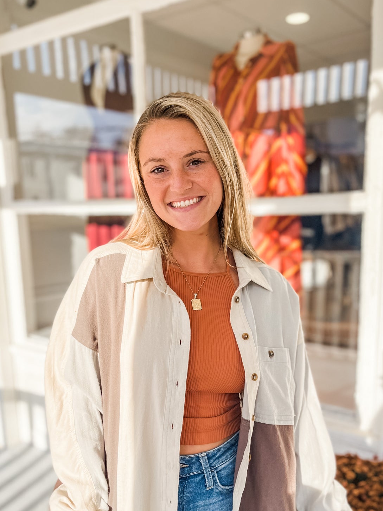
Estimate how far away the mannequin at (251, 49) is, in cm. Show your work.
Endpoints: (259, 29), (237, 68)
Actual size ≈ 22.5 cm
Apparent size = √((259 − 237)² + (68 − 29)²) = 45 px
Focal length ≈ 470 px
Depth = focal length × actual size / apparent size = 470 × 22.5 / 45 = 235.0 cm
